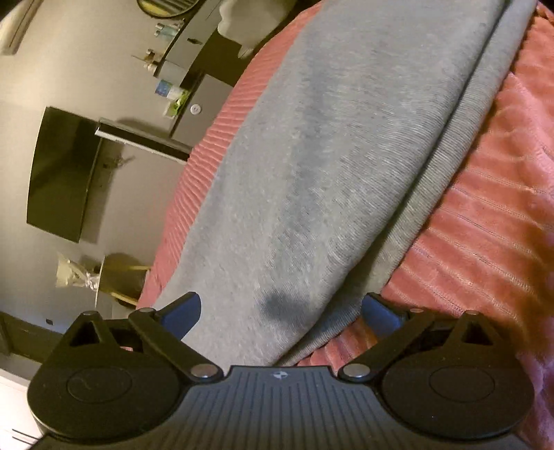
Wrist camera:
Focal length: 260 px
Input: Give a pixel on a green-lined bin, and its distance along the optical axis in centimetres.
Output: There isn't a green-lined bin in this view.
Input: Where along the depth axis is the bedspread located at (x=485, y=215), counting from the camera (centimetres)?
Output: 9.3cm
